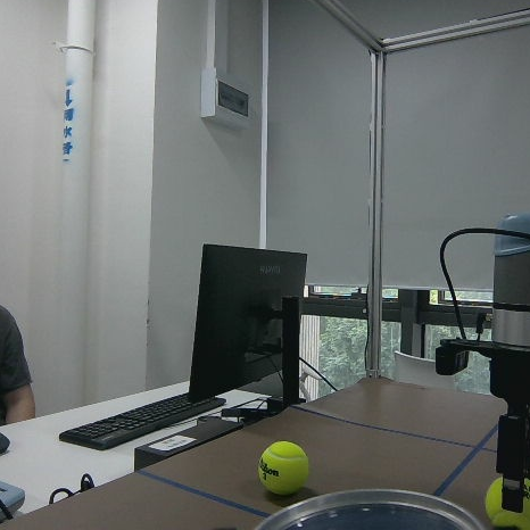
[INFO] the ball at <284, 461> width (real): 6.7 centimetres.
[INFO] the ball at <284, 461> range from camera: 70.1 centimetres.
